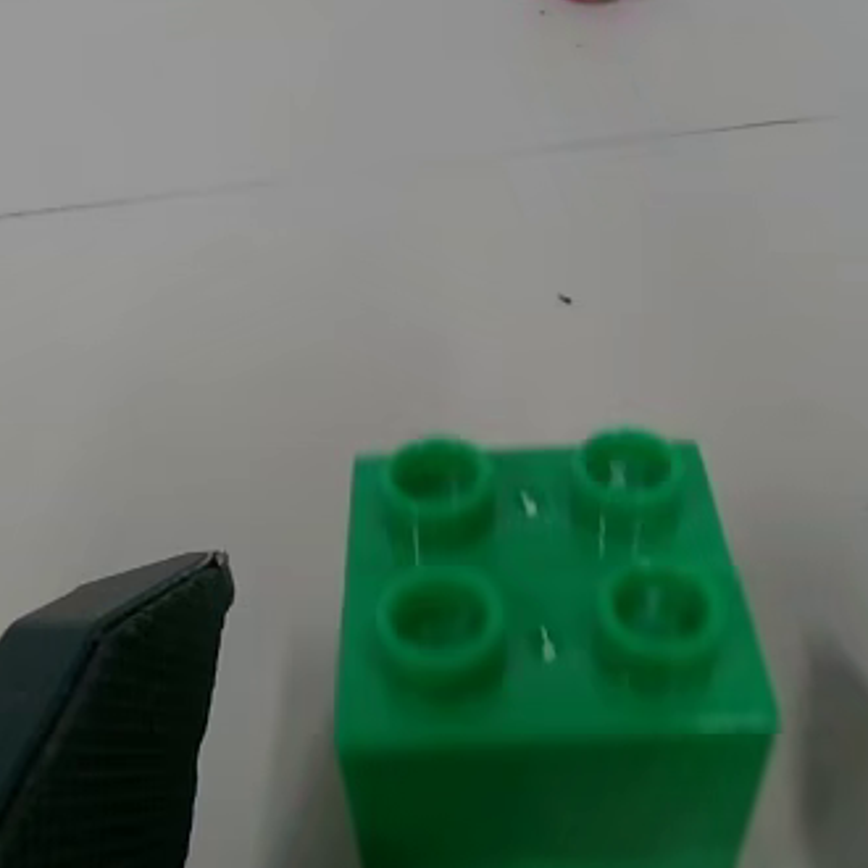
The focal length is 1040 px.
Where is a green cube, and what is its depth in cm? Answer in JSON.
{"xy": [558, 722], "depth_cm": 7.8}
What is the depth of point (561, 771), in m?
0.080
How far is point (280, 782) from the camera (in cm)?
11.1
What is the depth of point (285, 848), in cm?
10.6
